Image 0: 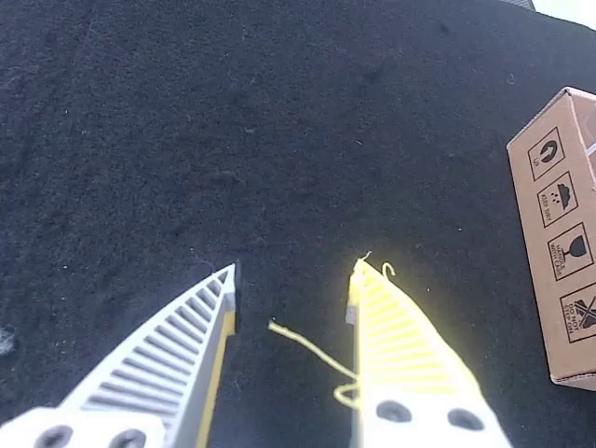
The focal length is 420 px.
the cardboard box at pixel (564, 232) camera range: 0.22 m
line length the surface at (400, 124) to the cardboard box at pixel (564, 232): 0.11 m
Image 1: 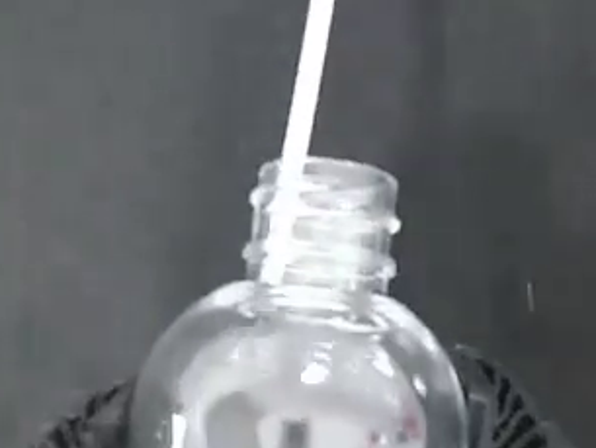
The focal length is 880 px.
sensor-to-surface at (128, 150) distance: 0.14 m
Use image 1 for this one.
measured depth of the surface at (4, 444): 0.14 m
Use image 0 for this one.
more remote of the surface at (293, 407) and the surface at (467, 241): the surface at (467, 241)
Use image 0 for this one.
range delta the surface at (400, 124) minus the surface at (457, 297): 0.05 m
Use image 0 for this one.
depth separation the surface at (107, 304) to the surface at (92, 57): 0.07 m
